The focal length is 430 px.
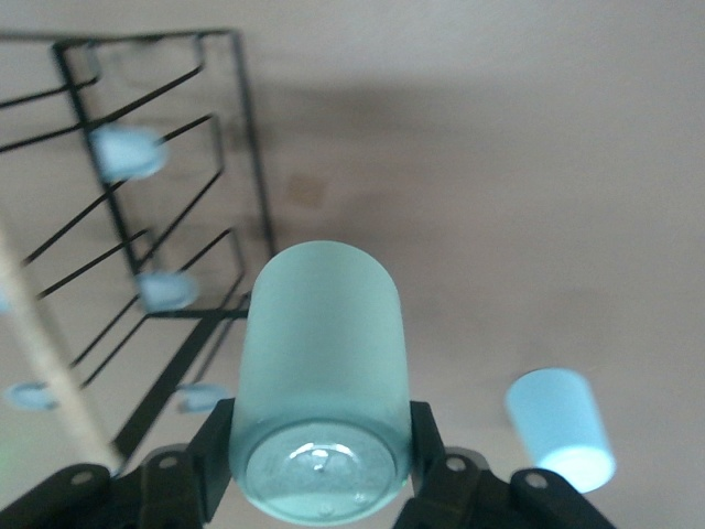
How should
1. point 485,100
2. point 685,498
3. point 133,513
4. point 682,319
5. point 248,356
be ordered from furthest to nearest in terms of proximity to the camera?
1. point 685,498
2. point 682,319
3. point 485,100
4. point 248,356
5. point 133,513

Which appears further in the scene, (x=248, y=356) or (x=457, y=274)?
(x=457, y=274)

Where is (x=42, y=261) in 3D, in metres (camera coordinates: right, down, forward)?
(-0.285, -0.004, 0.384)

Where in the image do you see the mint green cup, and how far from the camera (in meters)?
(321, 397), 0.121 meters

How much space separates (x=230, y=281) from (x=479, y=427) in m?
0.287

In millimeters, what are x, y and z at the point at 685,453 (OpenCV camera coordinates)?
(334, 189, 427)

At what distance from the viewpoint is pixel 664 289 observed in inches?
13.57

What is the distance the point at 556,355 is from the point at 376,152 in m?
0.245

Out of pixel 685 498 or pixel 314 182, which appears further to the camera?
pixel 685 498

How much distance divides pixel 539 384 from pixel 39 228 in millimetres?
464

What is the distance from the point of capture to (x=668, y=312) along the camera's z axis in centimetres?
35.4

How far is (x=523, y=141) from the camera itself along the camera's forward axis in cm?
30.1

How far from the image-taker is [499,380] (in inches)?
15.90

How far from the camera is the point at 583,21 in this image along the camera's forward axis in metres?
0.264

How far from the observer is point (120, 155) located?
209 mm

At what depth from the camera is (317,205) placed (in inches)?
13.27

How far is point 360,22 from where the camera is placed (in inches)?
10.85

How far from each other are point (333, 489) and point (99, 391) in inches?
17.01
